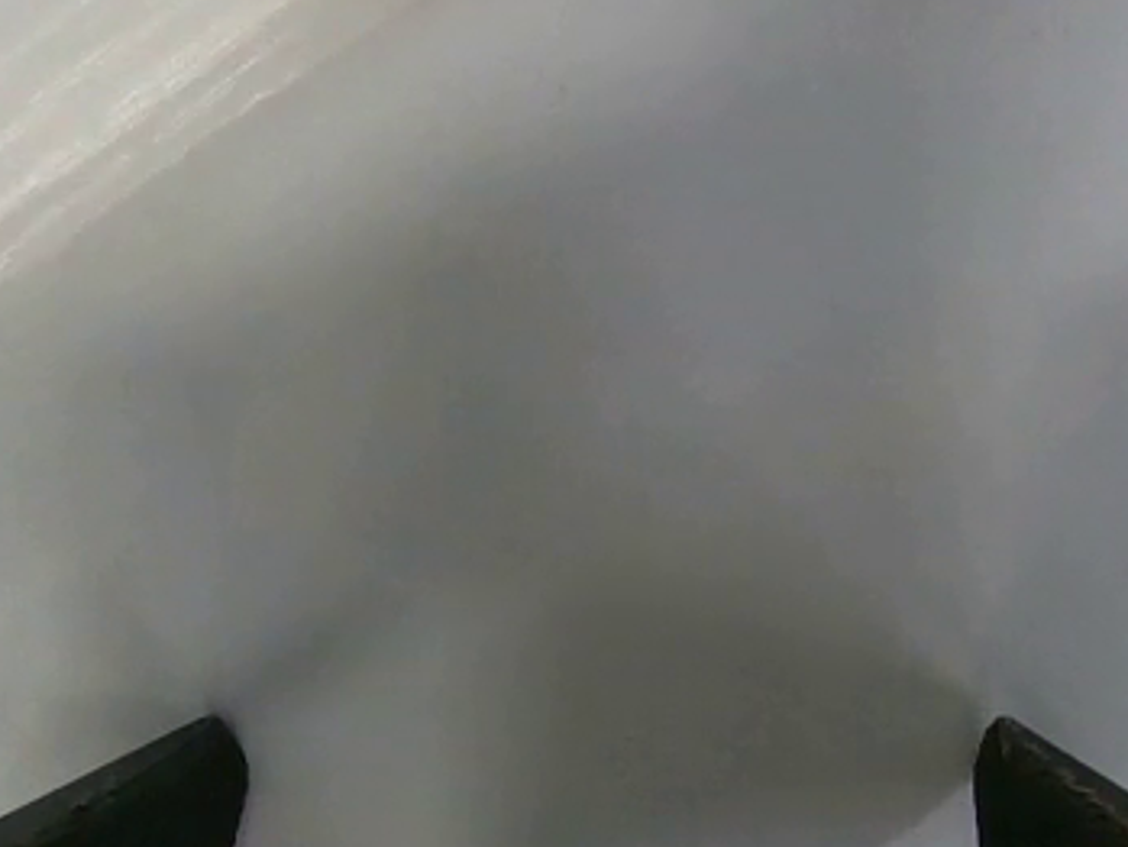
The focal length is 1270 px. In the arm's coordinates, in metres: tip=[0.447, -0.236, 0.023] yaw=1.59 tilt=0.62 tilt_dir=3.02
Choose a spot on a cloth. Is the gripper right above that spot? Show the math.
Cloth: pixel (838, 282)
Going straight down, the gripper lands at: (597, 729)
Gap right in the picture ≈ 0.026 m
Gap up in the picture ≈ 0.052 m
Picture right, in the arm's axes = (cos(yaw), sin(yaw)) = (cos(1.59), sin(1.59)) = (-0.019, 1.000)
Picture up, in the arm's axes = (-sin(yaw), cos(yaw)) = (-1.000, -0.019)
Move = gap right × picture right + gap up × picture up = 0.026 × (-0.019, 1.000) + 0.052 × (-1.000, -0.019) = (-0.052, 0.025) m
Target = tip + move = (0.447, -0.236) + (-0.052, 0.025) = (0.395, -0.211) m
Length of the move = √((-0.052)² + 0.025²) = 0.058 m
Lined up (within 0.02 m)? 0.058 ≥ 0.02, so no
